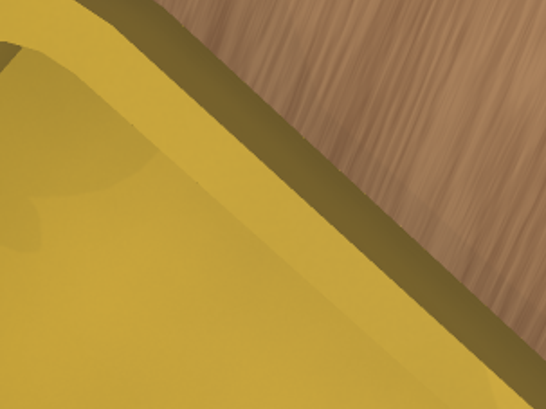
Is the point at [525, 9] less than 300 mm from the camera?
Yes
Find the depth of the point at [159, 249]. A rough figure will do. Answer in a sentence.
The image puts the point at [159, 249] at a depth of 184 mm.
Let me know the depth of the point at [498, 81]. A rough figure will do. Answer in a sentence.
The point at [498, 81] is at a depth of 180 mm.
